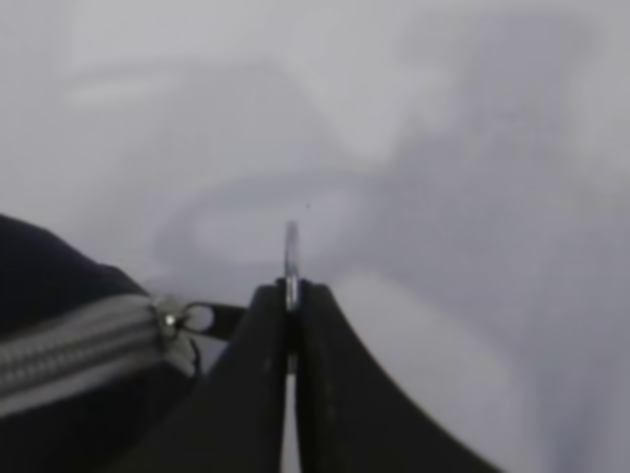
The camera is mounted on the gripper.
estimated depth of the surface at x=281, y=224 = 29 centimeters
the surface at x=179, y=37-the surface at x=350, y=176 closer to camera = The surface at x=350, y=176
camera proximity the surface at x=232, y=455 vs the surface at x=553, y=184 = The surface at x=232, y=455
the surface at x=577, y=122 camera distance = 30 centimeters
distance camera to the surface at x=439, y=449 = 7 centimeters
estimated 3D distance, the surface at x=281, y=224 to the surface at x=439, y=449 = 23 centimeters
